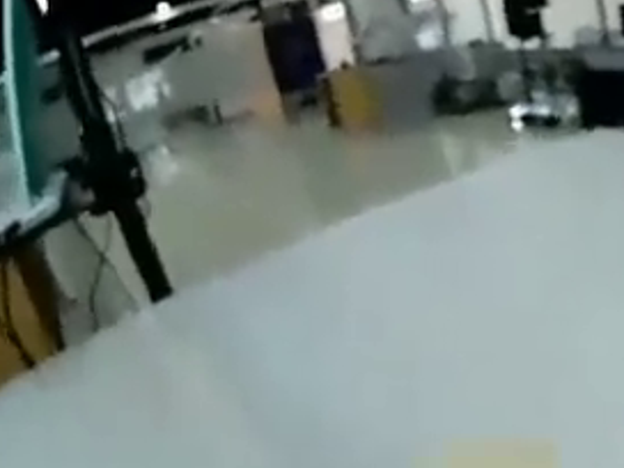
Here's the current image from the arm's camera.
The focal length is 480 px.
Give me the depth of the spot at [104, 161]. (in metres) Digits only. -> 0.57
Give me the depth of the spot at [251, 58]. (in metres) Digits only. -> 5.83
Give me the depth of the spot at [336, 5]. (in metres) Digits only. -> 5.51
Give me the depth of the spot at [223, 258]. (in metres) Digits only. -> 3.00
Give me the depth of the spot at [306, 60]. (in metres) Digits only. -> 5.78
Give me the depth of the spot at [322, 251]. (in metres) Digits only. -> 0.52
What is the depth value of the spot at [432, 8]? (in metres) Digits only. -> 5.19
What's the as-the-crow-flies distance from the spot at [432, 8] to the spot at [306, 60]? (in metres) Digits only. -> 1.64
